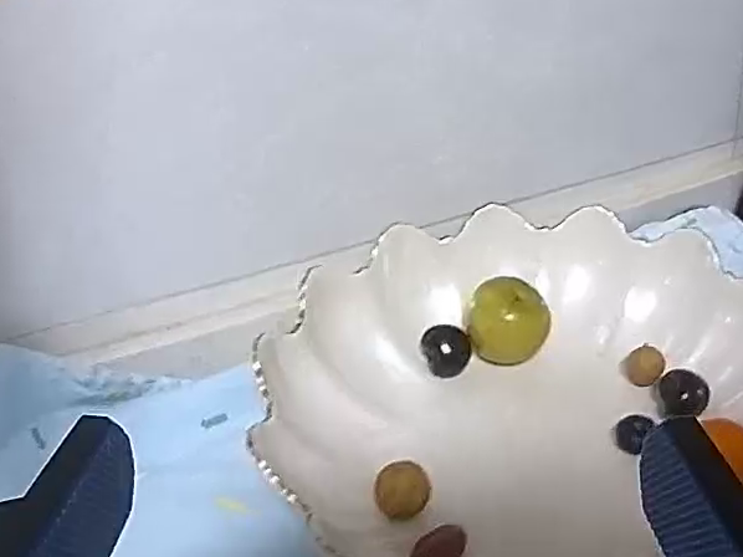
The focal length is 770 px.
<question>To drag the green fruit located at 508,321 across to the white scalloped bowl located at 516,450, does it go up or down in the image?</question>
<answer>Down.</answer>
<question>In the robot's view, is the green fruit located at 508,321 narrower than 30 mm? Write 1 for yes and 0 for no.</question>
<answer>0</answer>
